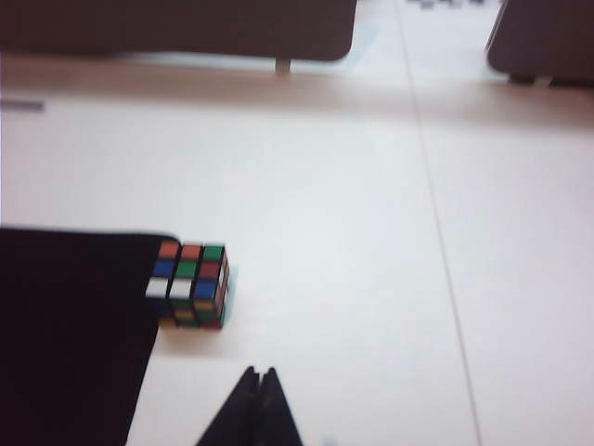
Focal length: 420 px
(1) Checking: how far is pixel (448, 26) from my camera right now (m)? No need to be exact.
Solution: Looks like 0.78 metres.
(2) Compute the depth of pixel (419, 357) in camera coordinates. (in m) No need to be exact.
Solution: Around 0.37 metres.
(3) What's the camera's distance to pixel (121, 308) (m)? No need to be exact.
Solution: That's 0.39 metres.
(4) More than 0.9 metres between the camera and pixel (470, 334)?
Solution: no
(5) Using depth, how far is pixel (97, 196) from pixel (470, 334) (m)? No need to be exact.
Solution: Approximately 0.42 metres.
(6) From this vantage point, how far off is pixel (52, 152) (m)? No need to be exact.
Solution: The camera is 0.52 metres from pixel (52, 152).
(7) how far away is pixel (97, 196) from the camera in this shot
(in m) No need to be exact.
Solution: Depth: 0.48 metres.
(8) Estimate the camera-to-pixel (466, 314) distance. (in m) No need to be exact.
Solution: Looks like 0.40 metres.
